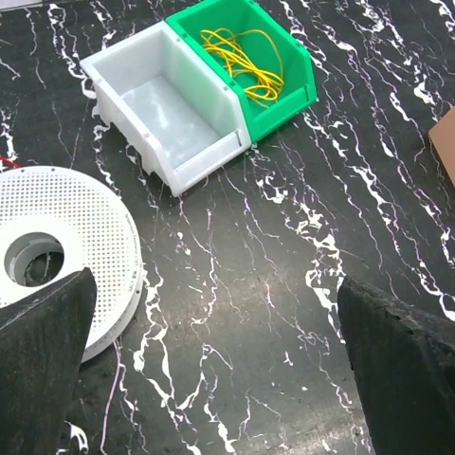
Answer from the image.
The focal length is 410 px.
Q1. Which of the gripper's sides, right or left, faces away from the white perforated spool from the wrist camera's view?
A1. right

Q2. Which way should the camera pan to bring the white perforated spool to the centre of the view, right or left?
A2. left

